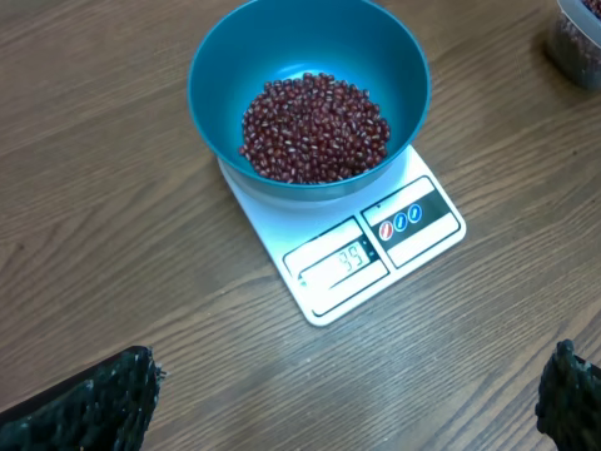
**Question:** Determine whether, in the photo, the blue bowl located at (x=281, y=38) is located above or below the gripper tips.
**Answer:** above

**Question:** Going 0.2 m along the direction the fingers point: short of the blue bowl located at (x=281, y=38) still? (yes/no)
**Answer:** yes

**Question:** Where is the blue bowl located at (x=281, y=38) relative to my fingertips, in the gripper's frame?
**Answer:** left 0.062 m, up 0.064 m and forward 0.297 m

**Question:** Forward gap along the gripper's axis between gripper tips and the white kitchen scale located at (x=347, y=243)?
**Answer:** about 0.217 m

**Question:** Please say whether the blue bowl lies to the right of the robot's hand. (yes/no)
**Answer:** no

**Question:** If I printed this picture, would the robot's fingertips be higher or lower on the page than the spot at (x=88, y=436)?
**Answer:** higher

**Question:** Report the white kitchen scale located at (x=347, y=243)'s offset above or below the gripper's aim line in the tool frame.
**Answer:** down 0.085 m

